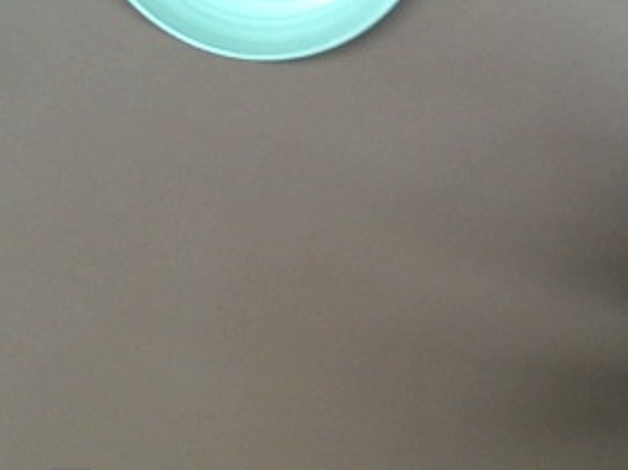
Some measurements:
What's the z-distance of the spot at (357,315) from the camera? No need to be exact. About 59 centimeters
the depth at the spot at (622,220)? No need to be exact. About 56 centimeters
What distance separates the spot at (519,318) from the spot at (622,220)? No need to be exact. About 10 centimeters
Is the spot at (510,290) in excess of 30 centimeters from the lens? Yep
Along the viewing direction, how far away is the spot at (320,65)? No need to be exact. About 53 centimeters
